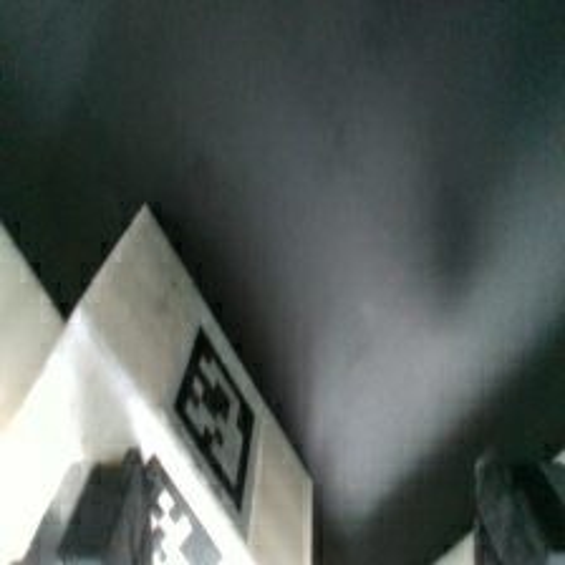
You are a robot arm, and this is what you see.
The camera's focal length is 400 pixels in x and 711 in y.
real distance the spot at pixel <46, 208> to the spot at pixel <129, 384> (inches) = 2
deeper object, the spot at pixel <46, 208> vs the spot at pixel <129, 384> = spot at pixel <46, 208>
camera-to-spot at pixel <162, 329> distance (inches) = 3
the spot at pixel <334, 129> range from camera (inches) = 4
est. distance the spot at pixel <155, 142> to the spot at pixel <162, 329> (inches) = 1
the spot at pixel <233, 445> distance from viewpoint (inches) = 4
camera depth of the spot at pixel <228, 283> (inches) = 4
